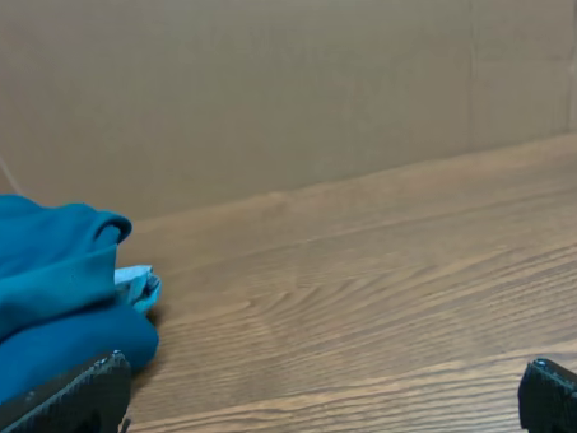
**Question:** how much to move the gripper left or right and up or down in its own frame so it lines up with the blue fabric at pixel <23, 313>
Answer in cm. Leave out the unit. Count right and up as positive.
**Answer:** [-19.5, -9.3]

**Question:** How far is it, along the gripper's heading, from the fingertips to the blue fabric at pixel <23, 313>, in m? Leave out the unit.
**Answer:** 0.139

